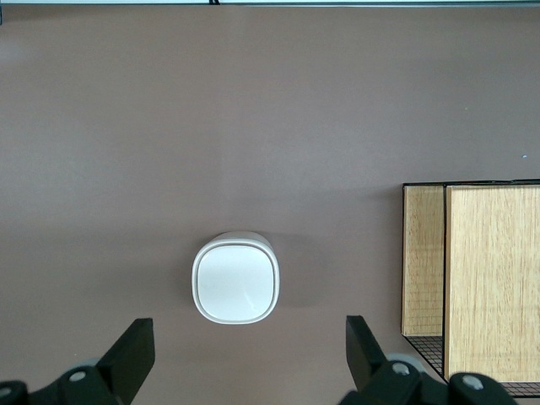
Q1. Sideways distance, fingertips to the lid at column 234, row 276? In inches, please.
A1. 2.0 inches to the left.

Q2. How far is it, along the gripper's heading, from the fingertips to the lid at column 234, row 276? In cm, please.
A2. ~32.5 centimetres.

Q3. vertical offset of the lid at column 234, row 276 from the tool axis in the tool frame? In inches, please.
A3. 3.9 inches down.

